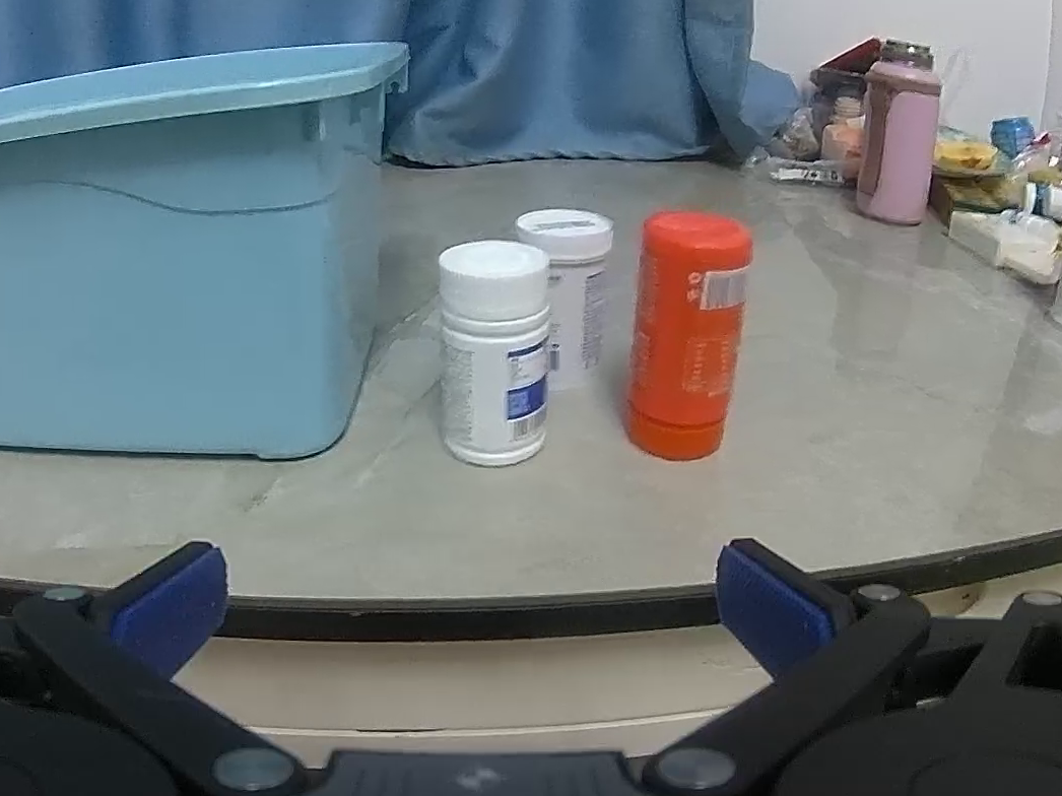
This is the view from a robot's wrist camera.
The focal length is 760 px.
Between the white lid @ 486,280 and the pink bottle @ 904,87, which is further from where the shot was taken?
The pink bottle.
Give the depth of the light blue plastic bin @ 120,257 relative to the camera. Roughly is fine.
Approx. 28 cm.
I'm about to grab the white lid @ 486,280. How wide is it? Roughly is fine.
Approx. 4 cm.
